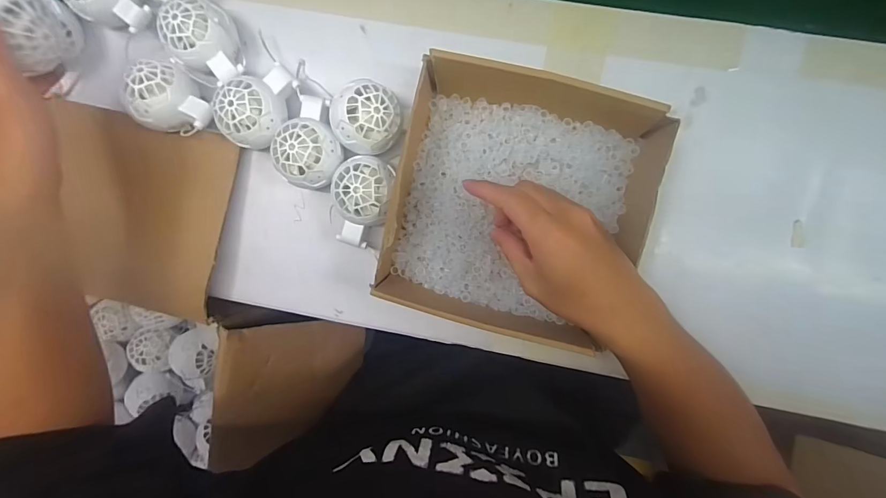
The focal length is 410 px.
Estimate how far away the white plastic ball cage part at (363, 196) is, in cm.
37.2
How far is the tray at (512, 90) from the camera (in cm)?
36.3
